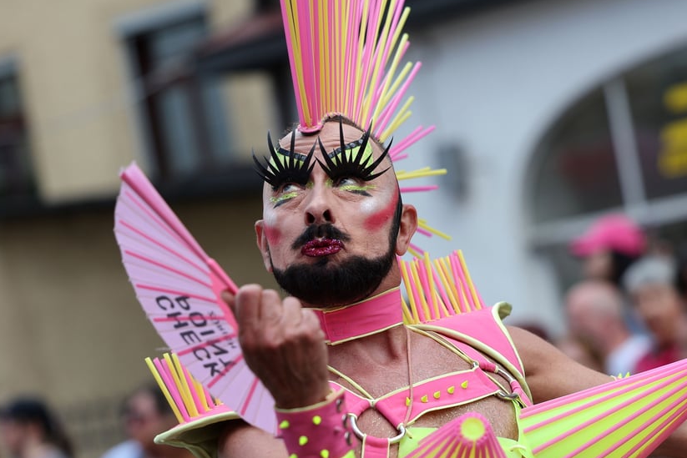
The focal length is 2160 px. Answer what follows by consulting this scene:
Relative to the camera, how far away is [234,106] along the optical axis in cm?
2029

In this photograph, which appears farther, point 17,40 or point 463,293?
point 17,40

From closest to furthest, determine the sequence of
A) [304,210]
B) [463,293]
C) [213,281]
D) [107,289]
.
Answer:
1. [213,281]
2. [304,210]
3. [463,293]
4. [107,289]

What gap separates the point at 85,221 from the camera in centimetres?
2069

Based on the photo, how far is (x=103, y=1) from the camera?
2115cm

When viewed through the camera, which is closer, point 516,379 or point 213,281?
point 213,281

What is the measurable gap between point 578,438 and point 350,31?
119 cm

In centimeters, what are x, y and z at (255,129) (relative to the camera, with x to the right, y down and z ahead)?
(-83, -93, 2013)

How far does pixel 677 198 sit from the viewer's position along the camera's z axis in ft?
46.0

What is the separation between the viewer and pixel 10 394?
20.5 m

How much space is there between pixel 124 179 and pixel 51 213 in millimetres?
16560

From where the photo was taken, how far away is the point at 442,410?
4.83 metres

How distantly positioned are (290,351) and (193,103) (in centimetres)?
1652

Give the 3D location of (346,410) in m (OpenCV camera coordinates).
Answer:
(0.00, 0.36, 4.23)

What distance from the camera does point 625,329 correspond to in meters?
10.2

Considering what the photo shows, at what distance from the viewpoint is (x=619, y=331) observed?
10.0 meters

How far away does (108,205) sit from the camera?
66.9ft

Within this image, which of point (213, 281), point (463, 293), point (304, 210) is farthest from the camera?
point (463, 293)

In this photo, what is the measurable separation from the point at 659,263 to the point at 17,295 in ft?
38.1

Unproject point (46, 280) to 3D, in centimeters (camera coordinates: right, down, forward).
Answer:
(-286, 50, 2077)

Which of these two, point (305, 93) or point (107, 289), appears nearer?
point (305, 93)

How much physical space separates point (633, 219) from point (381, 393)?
9.44 m

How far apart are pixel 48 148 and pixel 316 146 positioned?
1719 cm
